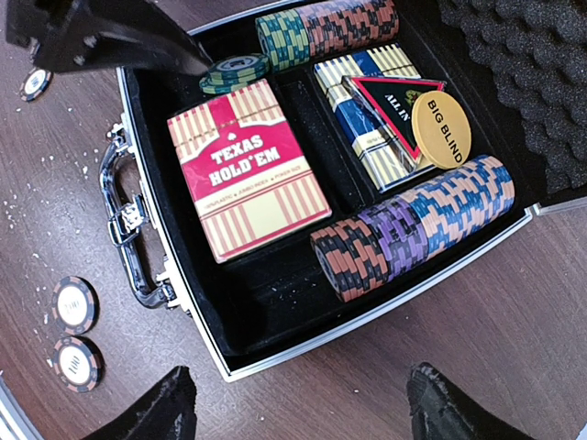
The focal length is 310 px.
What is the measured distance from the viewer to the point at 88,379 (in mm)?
154

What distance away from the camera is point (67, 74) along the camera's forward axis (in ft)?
0.655

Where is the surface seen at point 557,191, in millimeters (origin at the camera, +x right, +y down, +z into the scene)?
(158, -16, 143)

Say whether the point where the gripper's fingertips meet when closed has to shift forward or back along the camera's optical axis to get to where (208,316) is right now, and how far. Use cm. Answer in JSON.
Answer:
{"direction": "forward", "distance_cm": 4.9}

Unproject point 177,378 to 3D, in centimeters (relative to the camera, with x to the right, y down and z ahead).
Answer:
(-3.6, 4.8, 8.0)

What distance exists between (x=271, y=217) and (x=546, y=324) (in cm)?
22.7

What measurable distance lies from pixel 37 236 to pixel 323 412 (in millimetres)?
235

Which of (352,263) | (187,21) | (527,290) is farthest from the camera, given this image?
(187,21)

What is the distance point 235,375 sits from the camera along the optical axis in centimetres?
13.8

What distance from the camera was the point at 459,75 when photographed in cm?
16.8

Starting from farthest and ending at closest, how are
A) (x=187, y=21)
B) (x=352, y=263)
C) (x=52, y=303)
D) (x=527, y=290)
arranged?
(x=187, y=21) → (x=527, y=290) → (x=52, y=303) → (x=352, y=263)

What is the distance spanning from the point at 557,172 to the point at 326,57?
16.3 centimetres

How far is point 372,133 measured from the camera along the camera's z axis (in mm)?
172

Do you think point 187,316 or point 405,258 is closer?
point 405,258

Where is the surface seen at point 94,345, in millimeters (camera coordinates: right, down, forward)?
(-136, 85, 165)

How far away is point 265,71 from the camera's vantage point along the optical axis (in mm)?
178

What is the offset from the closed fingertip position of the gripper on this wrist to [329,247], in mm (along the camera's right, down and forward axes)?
(13, -41, 50)

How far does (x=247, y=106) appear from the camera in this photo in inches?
6.72

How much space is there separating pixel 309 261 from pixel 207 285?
6.0cm

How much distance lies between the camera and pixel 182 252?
0.478ft

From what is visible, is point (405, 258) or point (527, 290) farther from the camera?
point (527, 290)

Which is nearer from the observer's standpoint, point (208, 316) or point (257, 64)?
point (208, 316)

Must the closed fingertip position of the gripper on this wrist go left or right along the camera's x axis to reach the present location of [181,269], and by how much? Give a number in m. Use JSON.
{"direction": "left", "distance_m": 0.059}

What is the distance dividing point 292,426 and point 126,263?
143 millimetres

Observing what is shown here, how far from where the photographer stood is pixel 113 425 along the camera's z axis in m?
0.053

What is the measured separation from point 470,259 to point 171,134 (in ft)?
0.606

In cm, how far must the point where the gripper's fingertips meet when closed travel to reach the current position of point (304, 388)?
9.0
